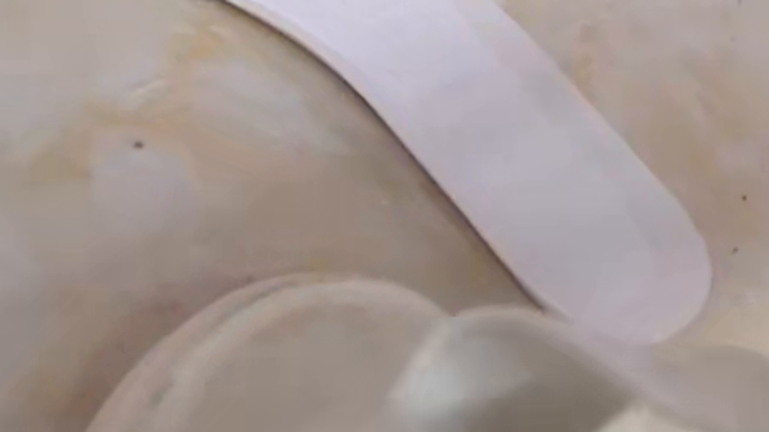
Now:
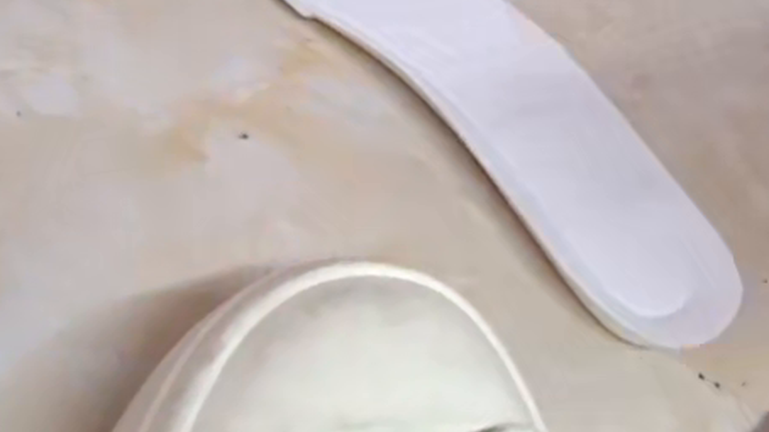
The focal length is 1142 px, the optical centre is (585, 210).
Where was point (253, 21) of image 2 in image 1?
[144, 5]
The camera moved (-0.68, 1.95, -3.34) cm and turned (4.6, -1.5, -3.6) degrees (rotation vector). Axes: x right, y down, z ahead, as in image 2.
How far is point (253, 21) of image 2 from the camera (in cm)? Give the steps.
Match in image 1: (144, 5)
Lens distortion: small, but non-square pixels can throw off triangulation
Depth by eye ≈ 34.1 cm
